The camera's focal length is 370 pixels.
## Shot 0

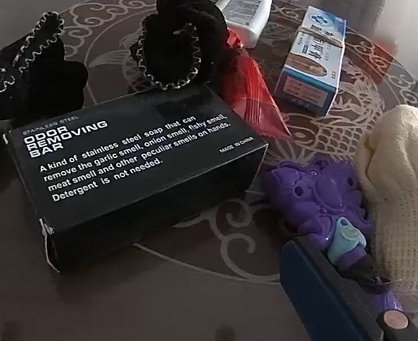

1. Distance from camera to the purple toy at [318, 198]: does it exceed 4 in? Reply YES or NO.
YES.
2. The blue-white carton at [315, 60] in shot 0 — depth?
Approximately 10.1 in.
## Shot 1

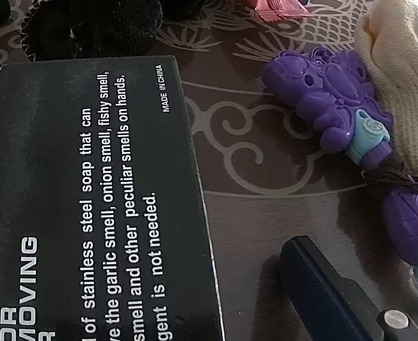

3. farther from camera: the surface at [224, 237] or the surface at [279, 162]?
The surface at [279, 162].
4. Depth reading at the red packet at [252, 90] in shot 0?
Approximately 8.1 in.
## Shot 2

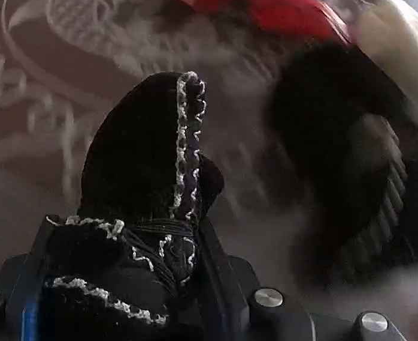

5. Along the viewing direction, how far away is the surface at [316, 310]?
Approximately 5.3 in.
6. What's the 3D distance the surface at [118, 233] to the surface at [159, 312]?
Approximately 0.9 in.
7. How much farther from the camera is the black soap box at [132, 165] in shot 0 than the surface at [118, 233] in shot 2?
1.9 in.
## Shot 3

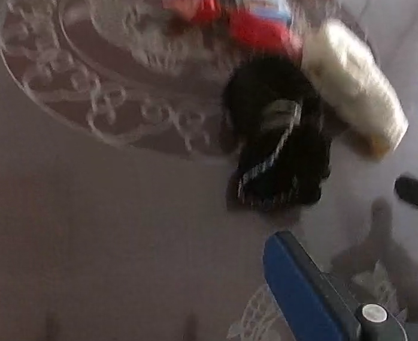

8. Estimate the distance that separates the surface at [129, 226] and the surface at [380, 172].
Approximately 7.1 in.
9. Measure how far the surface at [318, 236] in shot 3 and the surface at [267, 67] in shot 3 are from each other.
Approximately 4.3 in.
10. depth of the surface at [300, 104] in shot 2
Approximately 6.2 in.
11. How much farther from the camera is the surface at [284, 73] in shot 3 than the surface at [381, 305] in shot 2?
3.5 in.
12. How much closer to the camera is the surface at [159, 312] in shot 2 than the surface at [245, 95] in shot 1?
3.0 in.
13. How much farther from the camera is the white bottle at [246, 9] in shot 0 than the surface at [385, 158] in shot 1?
7.1 in.
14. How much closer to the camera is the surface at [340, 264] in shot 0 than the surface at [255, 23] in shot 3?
4.4 in.
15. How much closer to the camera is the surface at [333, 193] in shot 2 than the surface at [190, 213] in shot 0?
0.9 in.
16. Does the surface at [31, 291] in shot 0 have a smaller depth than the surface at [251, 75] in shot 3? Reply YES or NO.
YES.
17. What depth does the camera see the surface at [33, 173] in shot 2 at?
Approximately 5.6 in.
